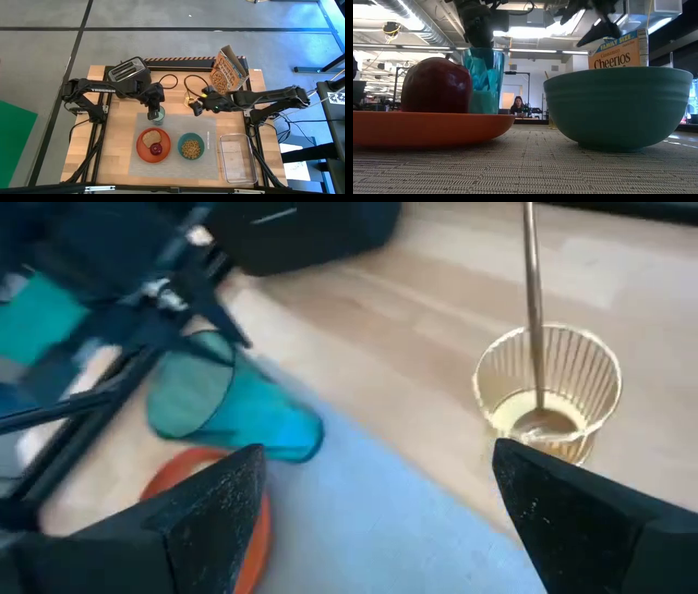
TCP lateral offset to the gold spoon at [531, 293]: 94 millimeters to the right
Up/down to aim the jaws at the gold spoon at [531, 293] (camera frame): Up
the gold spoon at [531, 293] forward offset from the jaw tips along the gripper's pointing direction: 113 millimeters
